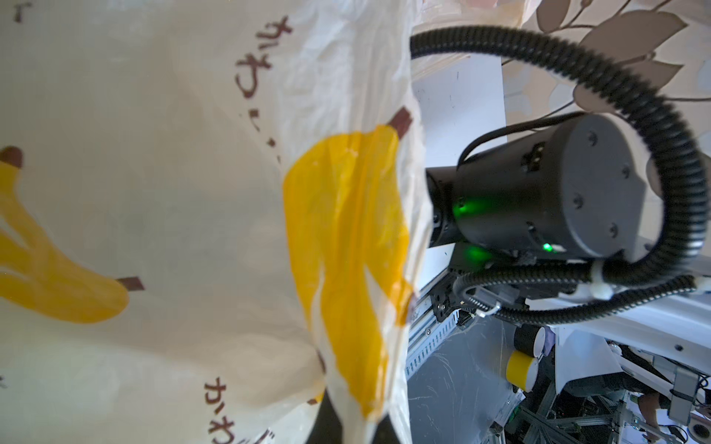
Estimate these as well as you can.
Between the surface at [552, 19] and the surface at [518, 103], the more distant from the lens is the surface at [518, 103].
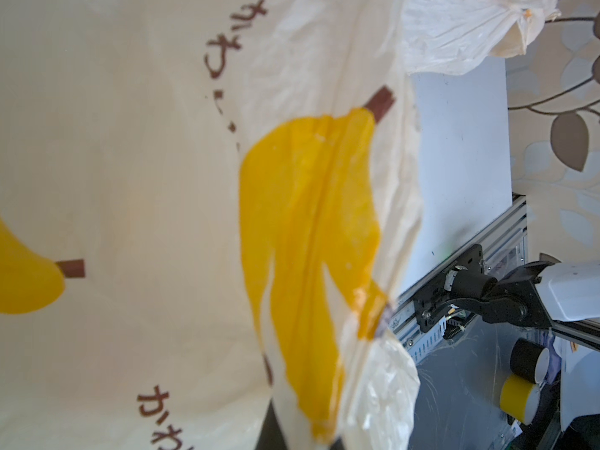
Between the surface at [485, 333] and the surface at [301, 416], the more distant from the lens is the surface at [485, 333].
